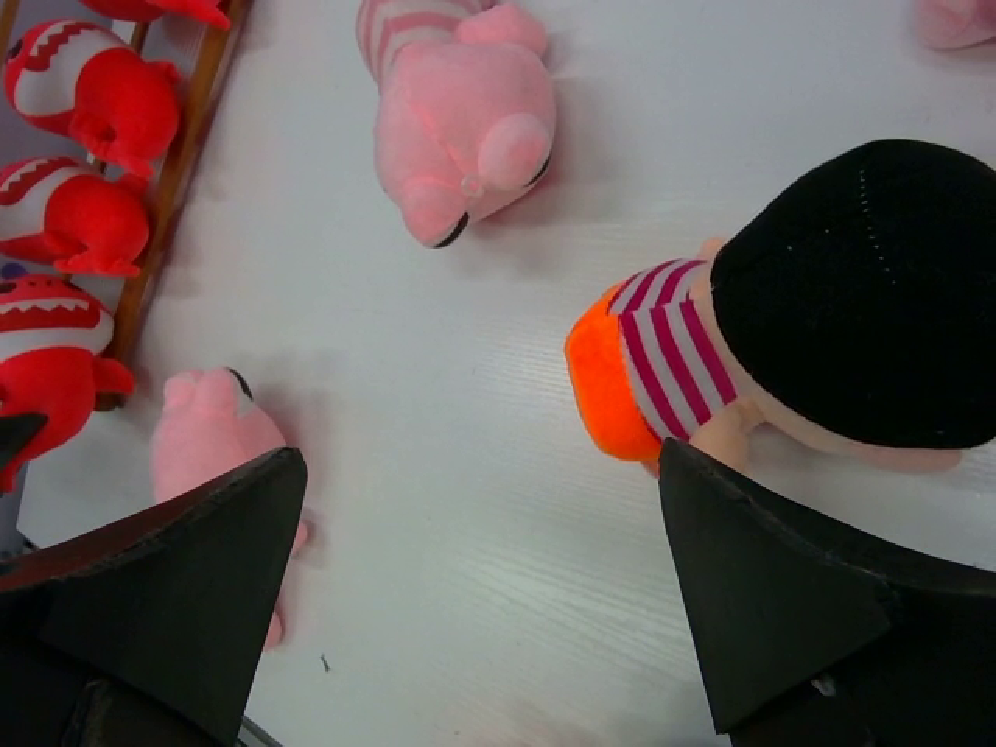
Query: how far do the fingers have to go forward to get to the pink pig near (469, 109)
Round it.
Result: 21 centimeters.
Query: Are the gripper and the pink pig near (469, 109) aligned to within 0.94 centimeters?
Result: Nope.
